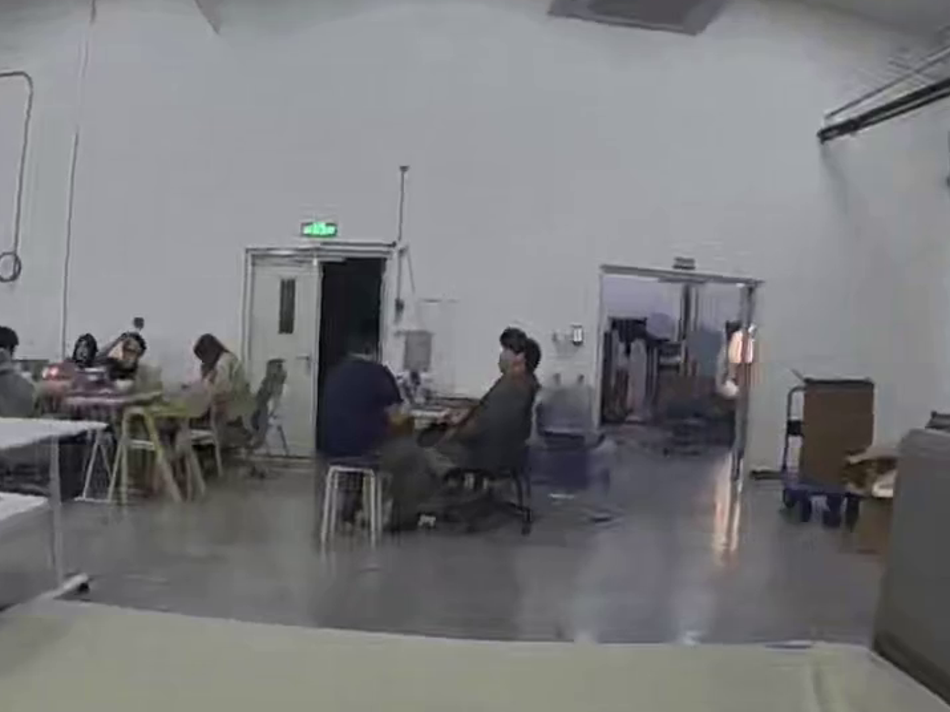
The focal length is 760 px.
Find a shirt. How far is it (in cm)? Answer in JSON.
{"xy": [359, 395], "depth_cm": 417.0}
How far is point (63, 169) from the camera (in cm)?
702.2
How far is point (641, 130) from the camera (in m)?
6.96
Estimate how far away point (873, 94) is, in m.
6.41
